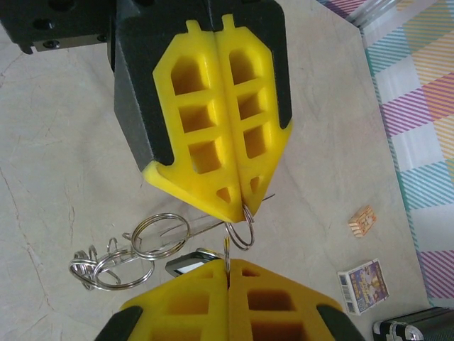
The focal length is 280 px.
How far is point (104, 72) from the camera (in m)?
0.304
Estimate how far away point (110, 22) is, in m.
0.090
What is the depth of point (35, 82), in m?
0.263
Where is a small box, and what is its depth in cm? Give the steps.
Position in the image: (364, 290)
Opposite edges: (356, 267), (370, 307)
Apparent size = √((370 - 356)² + (307 - 267)²) = 42 px
Real size ≈ 5.8 cm
Distance = focal length × real size / apparent size = 280 × 5.8 / 42 = 38.7 cm
